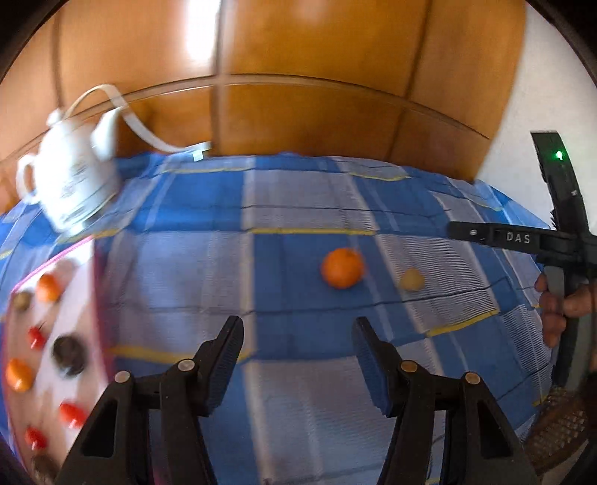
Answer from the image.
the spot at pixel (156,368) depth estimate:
0.15 meters.
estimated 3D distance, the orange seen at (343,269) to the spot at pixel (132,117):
0.39 meters.
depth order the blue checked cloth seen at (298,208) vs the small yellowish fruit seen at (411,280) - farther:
The blue checked cloth.
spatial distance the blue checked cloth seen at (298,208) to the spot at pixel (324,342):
0.19 meters.
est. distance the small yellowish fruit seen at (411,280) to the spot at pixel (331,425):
0.18 meters.
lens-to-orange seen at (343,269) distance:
0.22 meters.
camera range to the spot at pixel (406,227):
0.33 meters.
